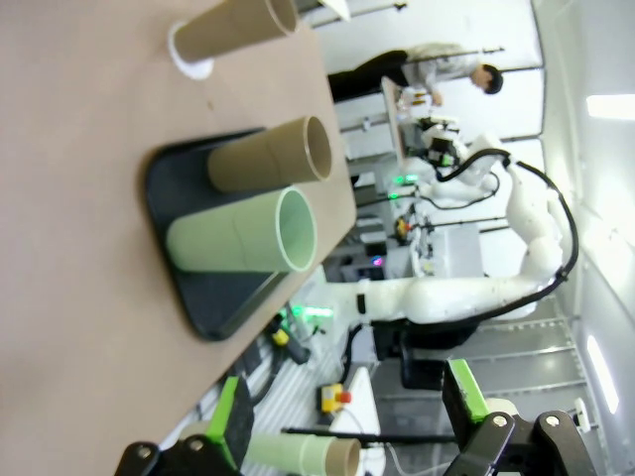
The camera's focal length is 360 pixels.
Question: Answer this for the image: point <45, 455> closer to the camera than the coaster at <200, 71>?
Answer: yep

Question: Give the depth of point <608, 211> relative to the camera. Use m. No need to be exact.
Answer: 2.73 m from the camera.

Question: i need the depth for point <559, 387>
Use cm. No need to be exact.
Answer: Point <559, 387> sits about 275 cm away.

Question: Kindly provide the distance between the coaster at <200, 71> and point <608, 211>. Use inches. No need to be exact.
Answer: approx 149 in

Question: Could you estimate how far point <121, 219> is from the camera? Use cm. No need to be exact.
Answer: Its depth is about 34 cm.

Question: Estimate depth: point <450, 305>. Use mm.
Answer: 846 mm or so.

